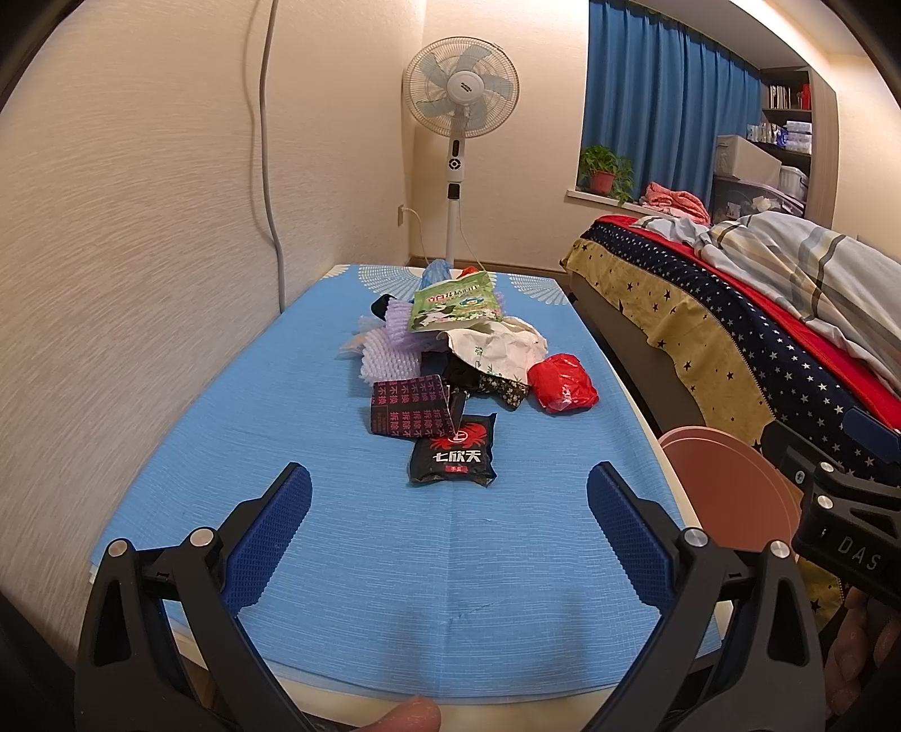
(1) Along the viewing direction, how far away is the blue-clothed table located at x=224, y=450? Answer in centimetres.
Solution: 25.3 cm
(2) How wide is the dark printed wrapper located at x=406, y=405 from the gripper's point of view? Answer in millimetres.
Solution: 52 mm
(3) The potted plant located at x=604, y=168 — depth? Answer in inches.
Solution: 59.3 in
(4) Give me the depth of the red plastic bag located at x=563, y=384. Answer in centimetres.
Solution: 34.2 cm
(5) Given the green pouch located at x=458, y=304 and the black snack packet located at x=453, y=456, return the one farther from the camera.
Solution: the green pouch
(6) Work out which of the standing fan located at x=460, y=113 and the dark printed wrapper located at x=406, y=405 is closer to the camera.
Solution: the dark printed wrapper
